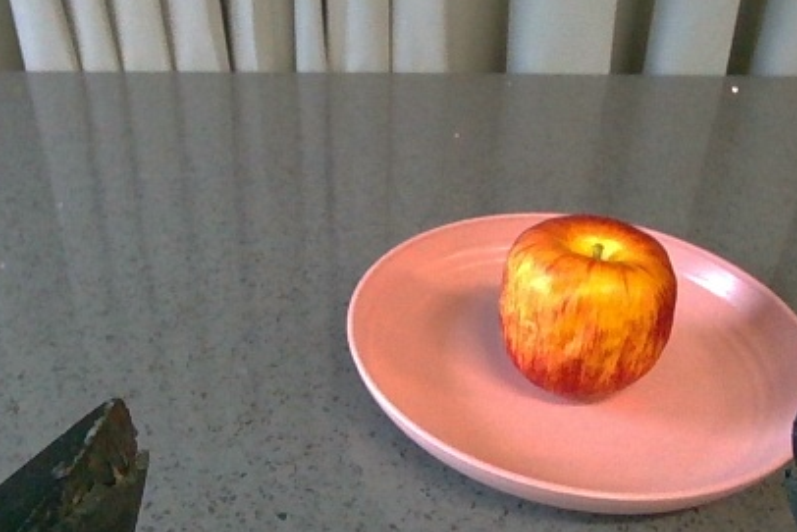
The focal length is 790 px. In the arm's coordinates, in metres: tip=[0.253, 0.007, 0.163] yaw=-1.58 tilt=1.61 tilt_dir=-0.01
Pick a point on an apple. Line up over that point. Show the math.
Apple: pixel (585, 307)
Spot straight below the gripper: below the picture
Error right in the picture: about 0.069 m
Error up in the picture: about 0.166 m
Picture right, in the arm's axes = (cos(yaw), sin(yaw)) = (cos(-1.58), sin(-1.58)) = (-0.009, -1.000)
Picture up, in the arm's axes = (-sin(yaw), cos(yaw)) = (1.000, -0.009)
Move = error right * picture right + error up * picture up = 0.069 * (-0.009, -1.000) + 0.166 * (1.000, -0.009) = (0.165, -0.070) m
Target = tip + move = (0.253, 0.007) + (0.165, -0.070) = (0.418, -0.063) m
Distance to move = sqrt(0.165^2 + (-0.070)^2) = 0.179 m
Lined up already (within 0.02 m)? 0.179 >= 0.02, so no
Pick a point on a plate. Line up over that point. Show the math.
Plate: pixel (438, 372)
Spot straight below the gripper: below the picture
Error right in the picture: about 0.020 m
Error up in the picture: about 0.196 m
Picture right, in the arm's axes = (cos(yaw), sin(yaw)) = (cos(-1.58), sin(-1.58)) = (-0.009, -1.000)
Picture up, in the arm's axes = (-sin(yaw), cos(yaw)) = (1.000, -0.009)
Move = error right * picture right + error up * picture up = 0.020 * (-0.009, -1.000) + 0.196 * (1.000, -0.009) = (0.196, -0.022) m
Target = tip + move = (0.253, 0.007) + (0.196, -0.022) = (0.449, -0.015) m
Distance to move = sqrt(0.196^2 + (-0.022)^2) = 0.197 m
Lined up already (within 0.02 m)? 0.197 >= 0.02, so no
